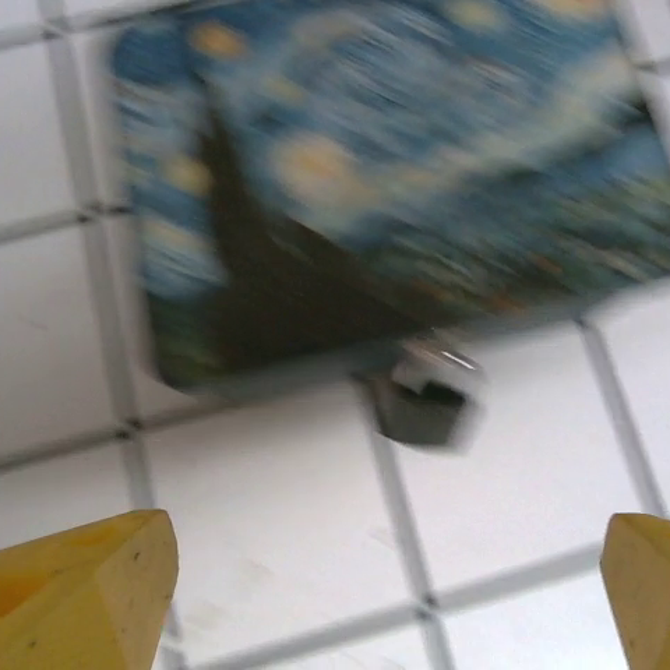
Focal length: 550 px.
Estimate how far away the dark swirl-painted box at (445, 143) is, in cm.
17.2
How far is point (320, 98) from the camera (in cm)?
17.4
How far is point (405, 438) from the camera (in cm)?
21.9
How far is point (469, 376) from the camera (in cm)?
22.8
